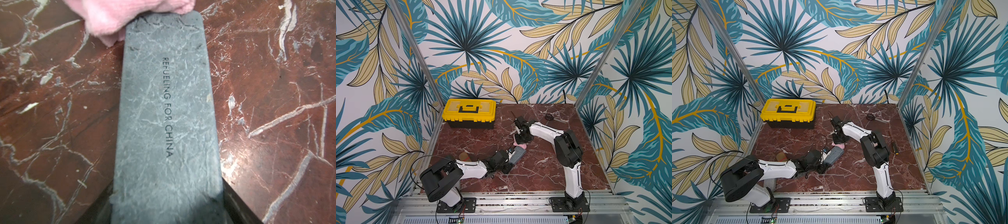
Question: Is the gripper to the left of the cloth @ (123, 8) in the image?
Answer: Nope.

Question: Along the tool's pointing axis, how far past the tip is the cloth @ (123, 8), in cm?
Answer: 6 centimetres.

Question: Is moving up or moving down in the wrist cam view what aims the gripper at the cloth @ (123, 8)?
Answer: Up.

